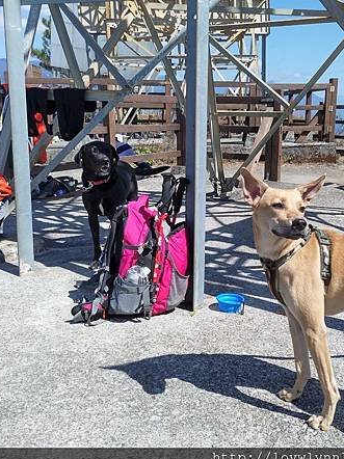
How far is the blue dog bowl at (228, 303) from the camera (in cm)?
458.6
